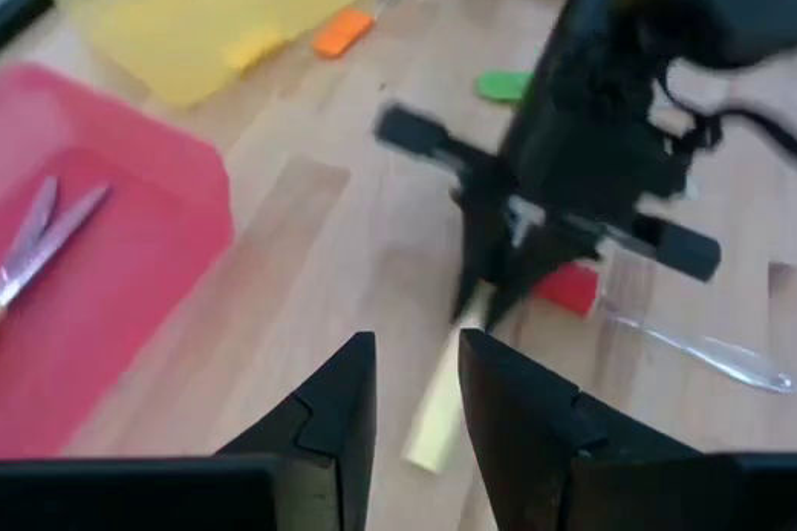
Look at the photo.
Measured only along the gripper's pointing direction, how far away from the fingertips is the shiny blade near (x=20, y=273)? A rough figure will do. -> 0.19 m in the pointing direction.
gripper has to go left to reach the shiny blade near (x=20, y=273)? Yes or no? -> yes
